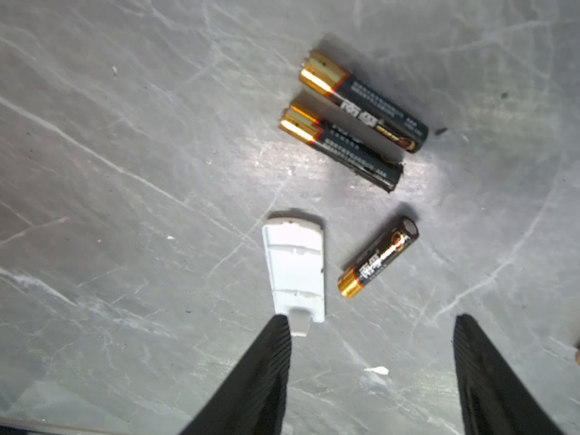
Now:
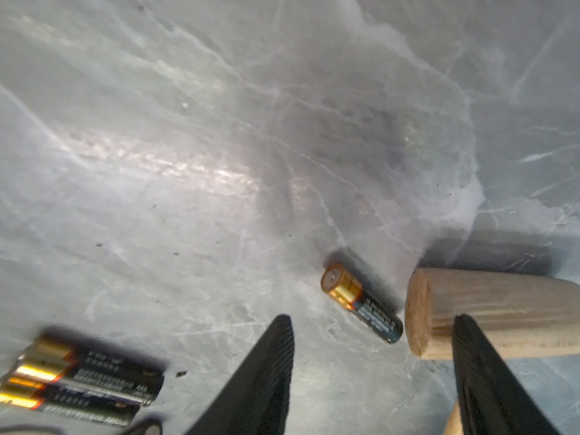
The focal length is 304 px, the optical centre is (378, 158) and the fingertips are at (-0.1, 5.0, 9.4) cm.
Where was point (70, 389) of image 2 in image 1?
[342, 127]
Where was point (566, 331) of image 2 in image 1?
out of view
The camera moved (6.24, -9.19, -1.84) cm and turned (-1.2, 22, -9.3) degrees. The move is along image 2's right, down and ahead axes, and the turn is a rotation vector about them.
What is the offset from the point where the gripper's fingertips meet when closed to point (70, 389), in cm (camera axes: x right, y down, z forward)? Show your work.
In image 1: (342, 127)
Lens distortion: small
Corrected for the turn = (342, 127) rotated by (1.2, -22, 9.3) degrees = (219, 100)
Parallax in y = 100 − 389 = -289 px
Pixels from centre = 100 − 158 = -58 px
Depth = (focal length × move down − pixels from centre × move ahead) / parallax = (304 × (-9.19) − (-58) × (-1.84)) / (-289) = (-2793.76 − 106.72) / (-289) = -2900.48 / (-289) = 10.0 cm
Right of the camera ≈ -10.1 cm
Down from the camera ≈ 7.1 cm
From the fingertips = (right, down, depth) − fingertips = (-10.1, 7.1, 10.0) − (-0.1, 5.0, 9.4) = (-10.0, 2.1, 0.6) cm
Between the fingers? no
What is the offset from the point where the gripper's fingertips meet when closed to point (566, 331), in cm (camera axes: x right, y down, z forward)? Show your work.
In image 1: out of view, so can't triangulate
Depth ≈ 12.1 cm
Right of the camera ≈ 7.5 cm
Down from the camera ≈ 6.5 cm
From the fingertips = (right, down, depth) − fingertips = (7.5, 6.5, 12.1) − (-0.1, 5.0, 9.4) = (7.6, 1.5, 2.7) cm
Between the fingers? no
